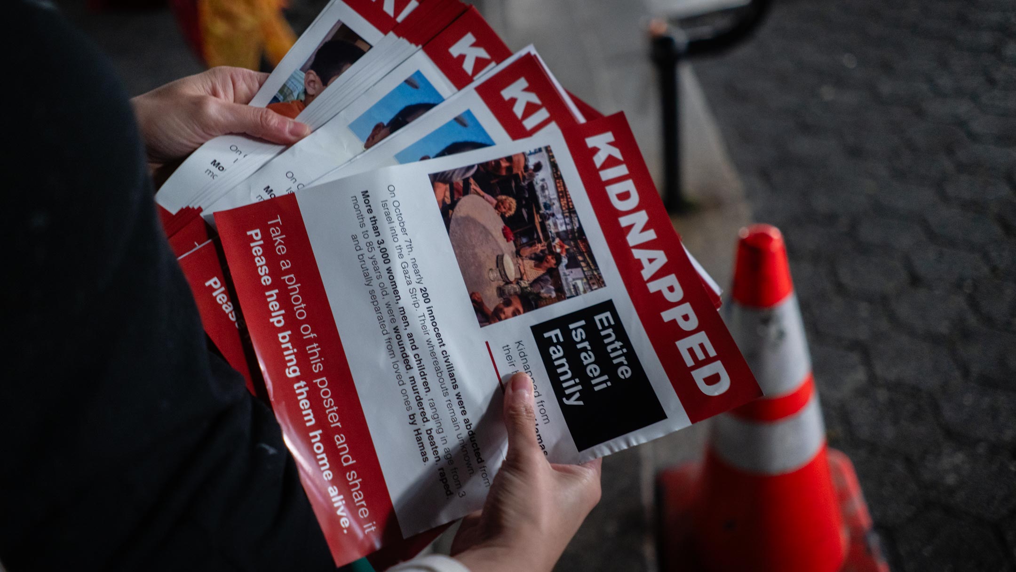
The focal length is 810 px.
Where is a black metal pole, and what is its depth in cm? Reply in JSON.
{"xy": [670, 117], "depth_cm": 203.0}
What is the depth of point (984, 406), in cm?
159.1
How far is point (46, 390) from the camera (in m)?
0.576
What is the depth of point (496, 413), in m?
0.816
